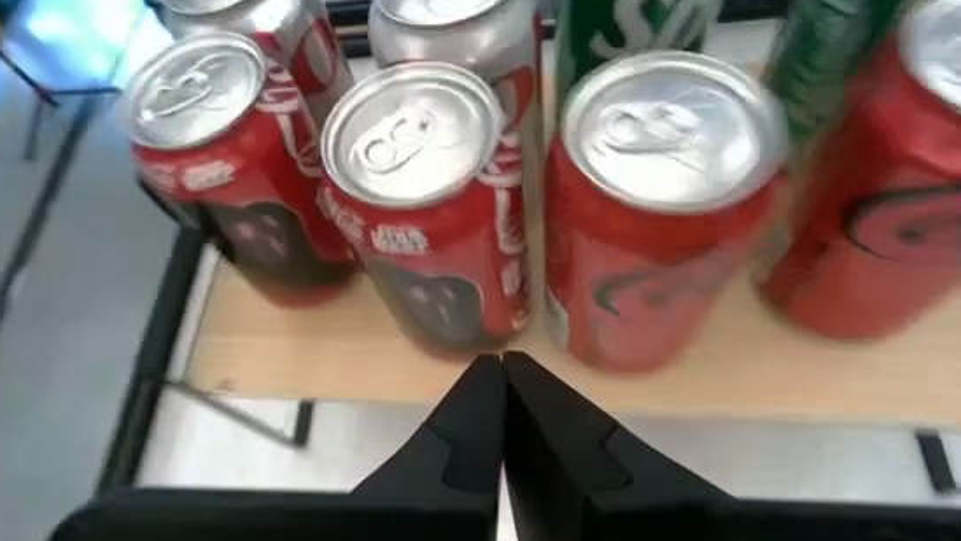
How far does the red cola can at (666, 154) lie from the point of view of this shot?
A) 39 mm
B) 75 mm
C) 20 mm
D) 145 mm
D) 145 mm
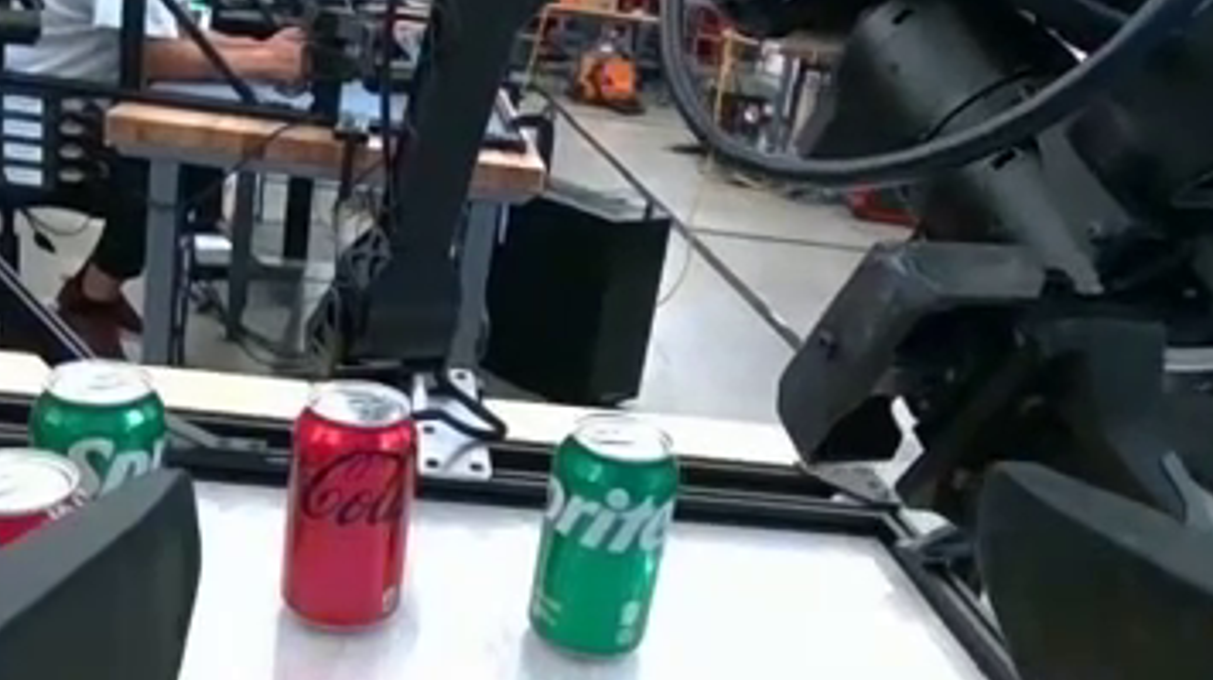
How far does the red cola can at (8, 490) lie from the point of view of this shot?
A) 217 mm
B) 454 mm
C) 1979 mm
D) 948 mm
B) 454 mm
